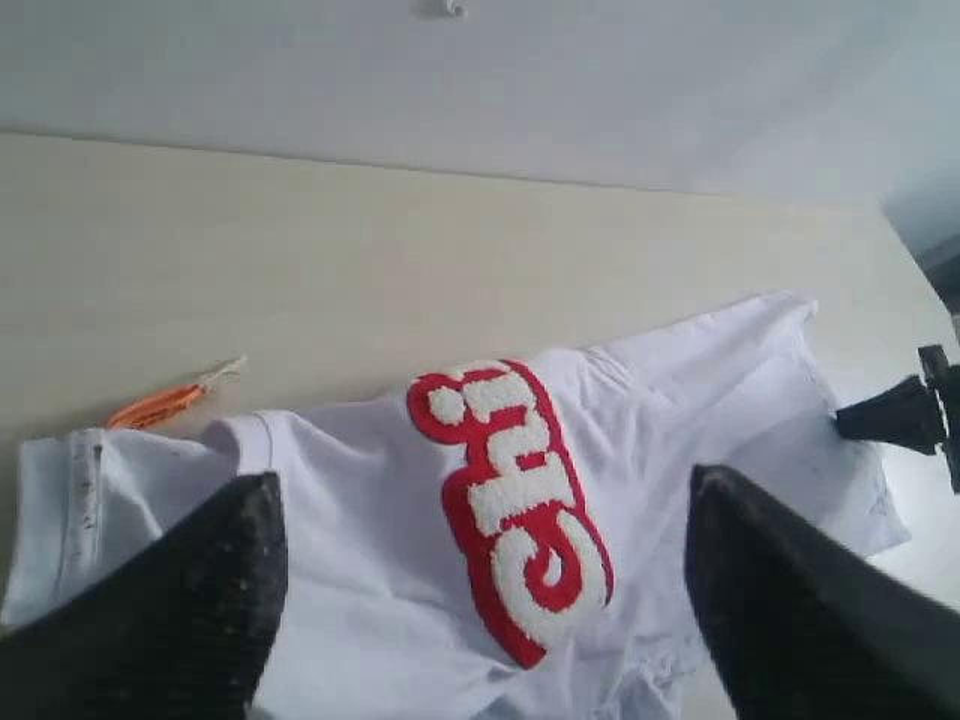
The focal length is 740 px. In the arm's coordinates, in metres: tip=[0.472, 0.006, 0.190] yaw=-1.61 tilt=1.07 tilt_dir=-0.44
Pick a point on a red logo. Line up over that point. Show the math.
Red logo: at (515, 506)
Going straight down, the gripper lands at: (130, 684)
Gap right in the picture ≈ 0.170 m
Gap up in the picture ≈ 0.098 m
Picture right, in the arm's axes = (cos(yaw), sin(yaw)) = (cos(-1.61), sin(-1.61)) = (-0.039, -0.999)
Picture up, in the arm's axes = (-sin(yaw), cos(yaw)) = (0.999, -0.039)
Move = gap right * picture right + gap up * picture up = 0.170 * (-0.039, -0.999) + 0.098 * (0.999, -0.039) = (0.091, -0.174) m
Goal = tip + move = (0.472, 0.006) + (0.091, -0.174) = (0.563, -0.168) m
Length of the move = sqrt(0.091^2 + (-0.174)^2) = 0.196 m
Lined up to begin with (within 0.02 m)? 0.196 >= 0.02, so no
